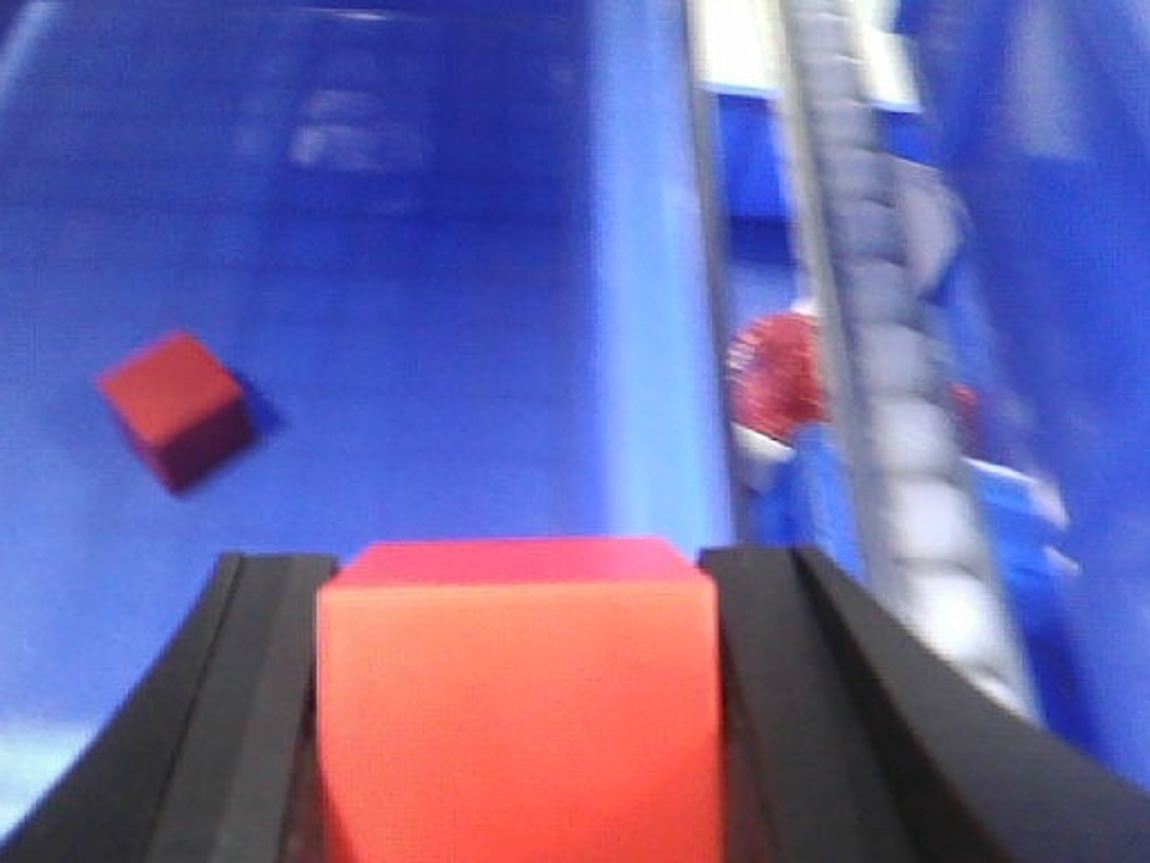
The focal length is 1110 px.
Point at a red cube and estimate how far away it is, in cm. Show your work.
Position in the image: (180, 405)
Opposite edges: (145, 349), (217, 463)
Apparent span = sqrt((217 - 145)^2 + (463 - 349)^2) = 135 px
Physical span: about 4.7 cm
Distance from the camera = focal length * physical span / apparent span = 1110 * 4.7 / 135 = 38.6 cm
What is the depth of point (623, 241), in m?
0.243
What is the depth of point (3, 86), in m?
0.545
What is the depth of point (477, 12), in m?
0.585
